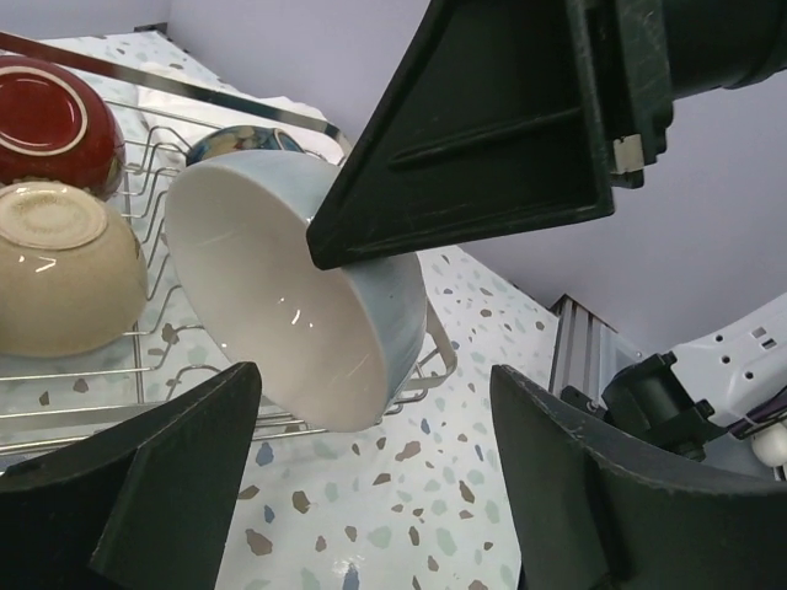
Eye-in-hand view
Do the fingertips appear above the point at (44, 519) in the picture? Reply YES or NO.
YES.

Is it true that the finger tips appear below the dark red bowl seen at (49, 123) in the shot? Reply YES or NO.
YES.

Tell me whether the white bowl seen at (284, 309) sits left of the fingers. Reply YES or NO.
YES

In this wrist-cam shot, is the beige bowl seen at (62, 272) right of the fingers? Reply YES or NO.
NO

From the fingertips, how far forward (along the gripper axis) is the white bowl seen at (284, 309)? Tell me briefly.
Around 44 mm forward.

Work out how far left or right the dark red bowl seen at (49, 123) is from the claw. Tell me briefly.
222 mm to the left, more or less.

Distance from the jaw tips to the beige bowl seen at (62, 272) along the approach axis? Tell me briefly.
Approx. 112 mm.

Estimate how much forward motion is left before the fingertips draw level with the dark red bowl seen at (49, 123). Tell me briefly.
The dark red bowl seen at (49, 123) is 215 mm ahead.

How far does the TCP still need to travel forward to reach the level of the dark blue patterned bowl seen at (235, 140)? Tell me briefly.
Close to 260 mm.

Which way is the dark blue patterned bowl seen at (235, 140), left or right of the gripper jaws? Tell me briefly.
Looks like left.

